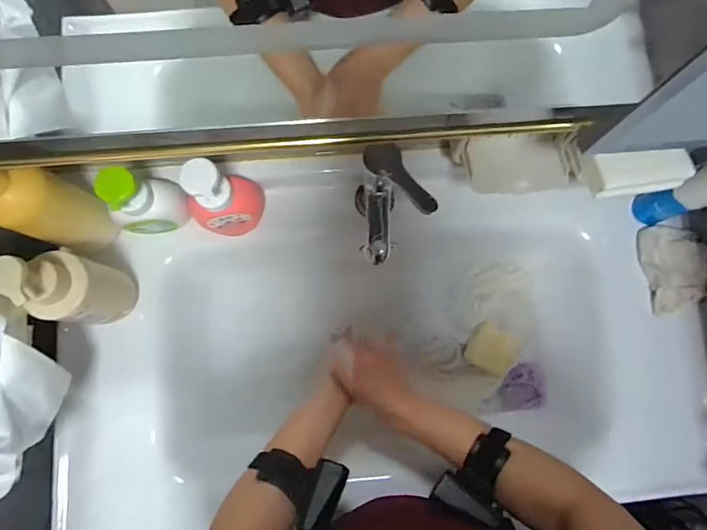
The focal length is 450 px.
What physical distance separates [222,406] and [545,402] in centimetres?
49.3

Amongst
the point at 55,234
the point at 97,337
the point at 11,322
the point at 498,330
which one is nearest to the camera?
the point at 11,322

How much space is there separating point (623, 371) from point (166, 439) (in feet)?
2.17

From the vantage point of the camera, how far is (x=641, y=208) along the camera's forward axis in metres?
0.65

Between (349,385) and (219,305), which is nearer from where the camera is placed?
(349,385)

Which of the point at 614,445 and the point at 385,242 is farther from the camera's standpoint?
the point at 614,445

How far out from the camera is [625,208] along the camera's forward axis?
65.4 centimetres

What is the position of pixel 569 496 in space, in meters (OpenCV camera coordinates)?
(0.210, 0.226, 0.426)

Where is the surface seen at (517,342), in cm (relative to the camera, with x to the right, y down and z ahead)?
(26.6, 12.5, 71.5)

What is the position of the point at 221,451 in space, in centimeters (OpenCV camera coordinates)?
(-18.9, 26.8, 64.3)

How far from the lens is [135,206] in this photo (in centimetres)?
56.0

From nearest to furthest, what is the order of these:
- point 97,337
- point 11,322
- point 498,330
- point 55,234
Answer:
point 11,322, point 55,234, point 97,337, point 498,330

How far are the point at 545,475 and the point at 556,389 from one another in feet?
0.88

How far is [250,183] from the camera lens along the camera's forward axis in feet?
2.08

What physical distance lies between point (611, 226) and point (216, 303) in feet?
1.96

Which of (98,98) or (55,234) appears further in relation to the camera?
(98,98)

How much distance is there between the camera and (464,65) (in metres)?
0.76

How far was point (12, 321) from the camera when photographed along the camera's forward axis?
485mm

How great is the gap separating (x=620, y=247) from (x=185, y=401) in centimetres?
67.4

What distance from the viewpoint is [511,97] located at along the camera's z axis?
760 millimetres

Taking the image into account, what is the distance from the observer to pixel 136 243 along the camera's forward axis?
62.2 cm

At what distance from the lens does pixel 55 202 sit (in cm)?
52.2

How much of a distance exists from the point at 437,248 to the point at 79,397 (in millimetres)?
565
